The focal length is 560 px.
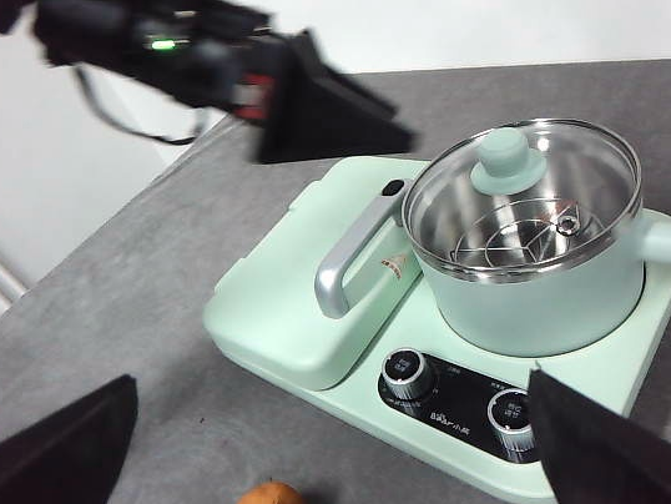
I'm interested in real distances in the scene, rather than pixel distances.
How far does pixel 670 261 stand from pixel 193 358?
1.509 feet

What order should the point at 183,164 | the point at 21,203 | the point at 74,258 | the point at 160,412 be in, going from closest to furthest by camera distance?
the point at 160,412
the point at 74,258
the point at 183,164
the point at 21,203

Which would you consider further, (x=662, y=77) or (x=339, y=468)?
(x=662, y=77)

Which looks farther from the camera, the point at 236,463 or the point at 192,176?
the point at 192,176

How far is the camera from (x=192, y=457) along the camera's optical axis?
1.695ft

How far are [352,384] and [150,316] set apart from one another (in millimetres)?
360

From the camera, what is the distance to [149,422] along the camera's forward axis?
1.871 ft

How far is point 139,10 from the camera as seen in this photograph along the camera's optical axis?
0.302 m

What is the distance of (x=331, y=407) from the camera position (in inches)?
17.25

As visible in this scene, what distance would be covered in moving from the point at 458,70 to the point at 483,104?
121 millimetres

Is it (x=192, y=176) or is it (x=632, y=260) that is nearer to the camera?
(x=632, y=260)

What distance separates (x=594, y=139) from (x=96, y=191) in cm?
142.5

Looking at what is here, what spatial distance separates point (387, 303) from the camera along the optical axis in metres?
0.461

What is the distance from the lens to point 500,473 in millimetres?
346

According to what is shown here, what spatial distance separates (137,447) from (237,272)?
19.9cm

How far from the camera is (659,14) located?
647 millimetres

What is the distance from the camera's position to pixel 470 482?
0.366m

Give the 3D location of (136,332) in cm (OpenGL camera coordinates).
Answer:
(-24.3, -9.8, -68.6)

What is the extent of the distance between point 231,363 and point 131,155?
117.6 cm

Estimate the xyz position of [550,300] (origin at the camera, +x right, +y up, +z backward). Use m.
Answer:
(0.134, -0.030, -0.351)

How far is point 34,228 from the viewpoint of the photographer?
1450 millimetres

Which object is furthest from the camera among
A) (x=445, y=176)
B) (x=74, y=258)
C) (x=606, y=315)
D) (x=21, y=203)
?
(x=21, y=203)

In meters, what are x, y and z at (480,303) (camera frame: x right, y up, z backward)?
(0.095, -0.034, -0.370)
